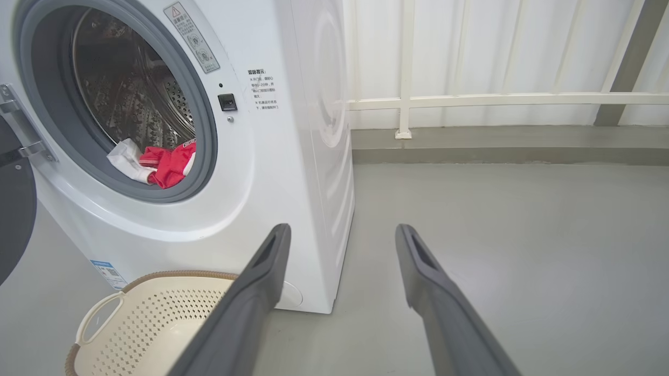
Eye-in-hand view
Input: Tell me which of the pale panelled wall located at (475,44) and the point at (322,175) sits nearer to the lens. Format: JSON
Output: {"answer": "point at (322,175)"}
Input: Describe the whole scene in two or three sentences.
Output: A white front-loading machine stands on a smooth grey floor, with red and white fabric inside its drum and a cream perforated basket in front of it. Behind it are a white railing, a low ledge and a pale panelled wall. Two grey gripper fingers reach in from the bottom of the view.
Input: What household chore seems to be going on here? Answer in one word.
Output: Laundry
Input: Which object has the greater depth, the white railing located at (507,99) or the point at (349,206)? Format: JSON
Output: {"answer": "white railing located at (507,99)"}
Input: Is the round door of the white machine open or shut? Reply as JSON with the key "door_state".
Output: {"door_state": "open"}
